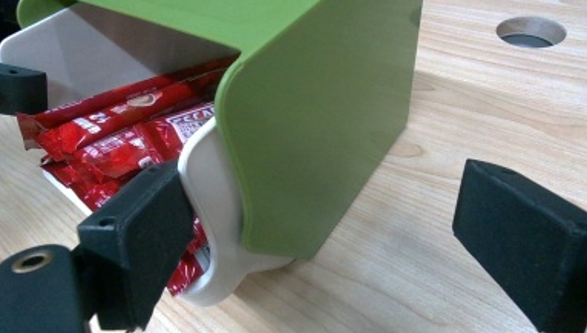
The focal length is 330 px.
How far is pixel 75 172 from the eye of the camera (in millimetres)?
161

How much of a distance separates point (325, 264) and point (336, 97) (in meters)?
0.094

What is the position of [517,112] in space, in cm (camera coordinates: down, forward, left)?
(-3.7, 22.6, -15.2)

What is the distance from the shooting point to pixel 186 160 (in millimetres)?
82

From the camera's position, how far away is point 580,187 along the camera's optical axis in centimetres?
18.5

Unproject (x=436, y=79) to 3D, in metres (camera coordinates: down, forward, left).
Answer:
(-0.069, 0.261, -0.112)

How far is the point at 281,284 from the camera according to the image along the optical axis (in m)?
0.178

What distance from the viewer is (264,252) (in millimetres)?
127

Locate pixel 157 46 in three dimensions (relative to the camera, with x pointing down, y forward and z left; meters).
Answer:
(-0.069, 0.190, 0.079)

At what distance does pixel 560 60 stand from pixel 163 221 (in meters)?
0.306

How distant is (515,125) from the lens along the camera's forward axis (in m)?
0.220

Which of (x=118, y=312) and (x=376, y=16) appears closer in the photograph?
(x=118, y=312)

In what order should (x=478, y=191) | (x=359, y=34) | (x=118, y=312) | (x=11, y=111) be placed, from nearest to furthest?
(x=118, y=312) → (x=478, y=191) → (x=359, y=34) → (x=11, y=111)

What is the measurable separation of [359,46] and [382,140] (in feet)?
0.266

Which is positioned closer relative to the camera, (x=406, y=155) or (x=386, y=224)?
(x=386, y=224)

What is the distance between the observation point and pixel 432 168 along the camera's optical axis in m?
0.209

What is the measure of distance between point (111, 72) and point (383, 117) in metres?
0.154

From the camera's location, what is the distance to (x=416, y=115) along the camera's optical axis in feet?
0.786

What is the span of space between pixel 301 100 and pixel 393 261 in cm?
10.9

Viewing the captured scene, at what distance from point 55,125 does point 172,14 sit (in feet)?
0.315

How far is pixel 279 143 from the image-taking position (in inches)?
4.37

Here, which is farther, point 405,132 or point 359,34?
point 405,132

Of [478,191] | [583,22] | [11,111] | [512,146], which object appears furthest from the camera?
[583,22]
